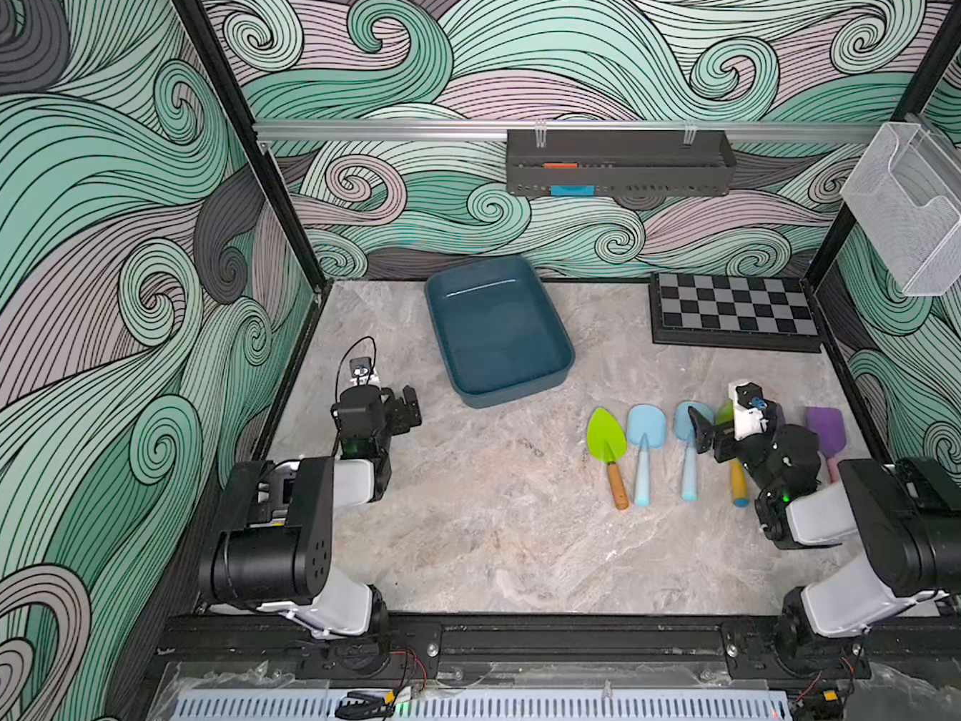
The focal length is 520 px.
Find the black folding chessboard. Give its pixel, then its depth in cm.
(724, 311), 112.5 cm
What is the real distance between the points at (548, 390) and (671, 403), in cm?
24.3
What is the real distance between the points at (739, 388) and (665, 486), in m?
0.23
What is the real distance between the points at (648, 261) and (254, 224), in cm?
85.8
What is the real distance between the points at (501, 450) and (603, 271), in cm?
51.6
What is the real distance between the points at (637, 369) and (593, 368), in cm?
9.1
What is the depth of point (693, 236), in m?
1.19
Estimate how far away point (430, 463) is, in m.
0.94
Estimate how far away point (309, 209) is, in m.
1.14
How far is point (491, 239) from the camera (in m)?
1.18
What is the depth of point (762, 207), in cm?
112.7
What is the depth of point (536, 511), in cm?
88.5
